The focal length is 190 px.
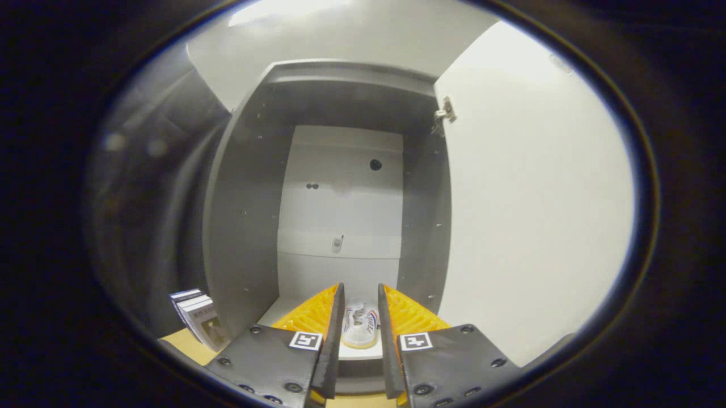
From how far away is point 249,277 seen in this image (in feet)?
0.862

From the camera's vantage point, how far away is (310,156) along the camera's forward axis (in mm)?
478

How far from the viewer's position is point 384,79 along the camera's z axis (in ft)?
0.870

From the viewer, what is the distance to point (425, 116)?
14.18 inches

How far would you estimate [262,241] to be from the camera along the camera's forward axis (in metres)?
0.331

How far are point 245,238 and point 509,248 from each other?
0.366m

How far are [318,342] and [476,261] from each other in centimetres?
20.5

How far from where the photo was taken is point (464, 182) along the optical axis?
233mm

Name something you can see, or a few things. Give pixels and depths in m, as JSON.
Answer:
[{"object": "shoe cabinet", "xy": [244, 226], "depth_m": 0.256}]

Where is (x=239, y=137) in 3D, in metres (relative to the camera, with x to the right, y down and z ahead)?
(-0.185, -0.121, 0.199)

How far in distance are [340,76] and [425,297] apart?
49.7 centimetres

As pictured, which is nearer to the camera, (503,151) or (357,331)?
(503,151)

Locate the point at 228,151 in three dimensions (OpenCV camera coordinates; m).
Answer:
(-0.184, -0.092, 0.182)

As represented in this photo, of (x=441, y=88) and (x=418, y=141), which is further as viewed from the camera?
(x=418, y=141)

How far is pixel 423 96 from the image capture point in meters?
0.285

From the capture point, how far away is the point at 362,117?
42.1 centimetres

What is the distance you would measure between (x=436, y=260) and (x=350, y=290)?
0.271 meters

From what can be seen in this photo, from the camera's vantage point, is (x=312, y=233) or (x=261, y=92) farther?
(x=312, y=233)
